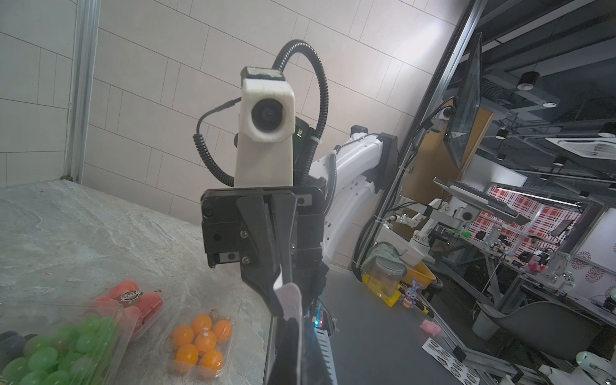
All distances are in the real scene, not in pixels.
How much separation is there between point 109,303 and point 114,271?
18.8cm

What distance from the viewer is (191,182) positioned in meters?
0.72

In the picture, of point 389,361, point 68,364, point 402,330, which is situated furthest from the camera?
point 402,330

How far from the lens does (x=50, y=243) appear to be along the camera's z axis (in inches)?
16.43

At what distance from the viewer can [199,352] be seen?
314 mm

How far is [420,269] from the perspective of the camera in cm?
88.9

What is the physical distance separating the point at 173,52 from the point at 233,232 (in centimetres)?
68.6

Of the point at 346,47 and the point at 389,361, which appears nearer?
the point at 389,361

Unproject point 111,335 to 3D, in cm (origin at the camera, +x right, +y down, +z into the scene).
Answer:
(-20.9, 13.9, 23.9)

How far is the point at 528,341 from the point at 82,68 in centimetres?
205.2

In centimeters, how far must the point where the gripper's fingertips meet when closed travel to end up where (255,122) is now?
12.4

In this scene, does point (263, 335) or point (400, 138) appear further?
point (400, 138)

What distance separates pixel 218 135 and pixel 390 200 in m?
0.57

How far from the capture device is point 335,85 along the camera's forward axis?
638 millimetres

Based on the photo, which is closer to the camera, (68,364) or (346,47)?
(68,364)

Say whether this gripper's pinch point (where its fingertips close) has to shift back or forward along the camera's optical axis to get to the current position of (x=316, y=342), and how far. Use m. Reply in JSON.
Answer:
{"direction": "back", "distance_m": 0.017}

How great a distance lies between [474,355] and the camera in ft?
1.80

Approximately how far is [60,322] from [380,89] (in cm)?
82.2

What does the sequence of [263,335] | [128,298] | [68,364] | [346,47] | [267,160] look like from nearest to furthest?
[267,160] < [68,364] < [128,298] < [263,335] < [346,47]

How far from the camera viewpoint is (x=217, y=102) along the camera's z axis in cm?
65.1

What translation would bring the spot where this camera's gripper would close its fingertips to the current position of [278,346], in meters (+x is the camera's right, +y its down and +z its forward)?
(-0.007, -0.004, -0.020)

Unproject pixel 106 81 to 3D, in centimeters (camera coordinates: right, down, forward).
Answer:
(-56.3, -33.2, 63.1)

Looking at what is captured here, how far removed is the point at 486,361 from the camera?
546 mm

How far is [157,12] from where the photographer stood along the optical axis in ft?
1.92

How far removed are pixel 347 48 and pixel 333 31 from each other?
2.22 inches

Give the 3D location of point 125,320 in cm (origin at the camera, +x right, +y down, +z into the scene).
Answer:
(-21.4, 13.7, 26.5)

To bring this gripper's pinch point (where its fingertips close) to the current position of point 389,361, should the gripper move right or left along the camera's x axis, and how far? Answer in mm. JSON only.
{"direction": "right", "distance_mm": 194}
